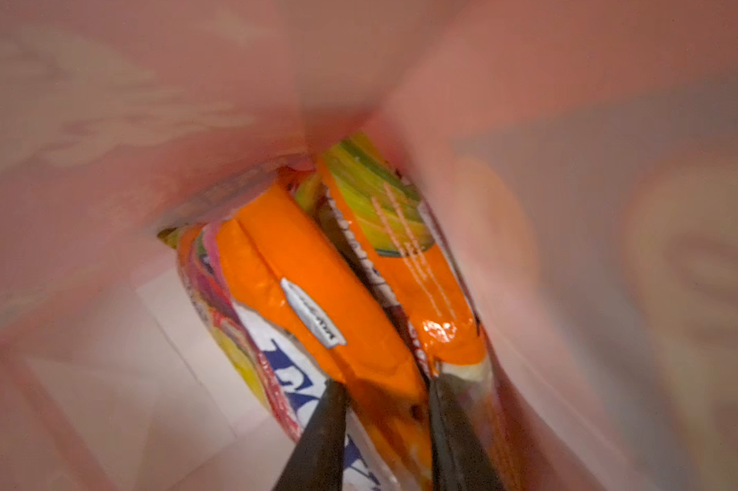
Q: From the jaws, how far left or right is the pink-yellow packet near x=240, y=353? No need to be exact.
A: Should be 4 cm to the left.
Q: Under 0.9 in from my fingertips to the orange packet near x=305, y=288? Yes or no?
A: no
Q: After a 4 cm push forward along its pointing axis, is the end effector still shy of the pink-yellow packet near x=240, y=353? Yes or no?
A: no
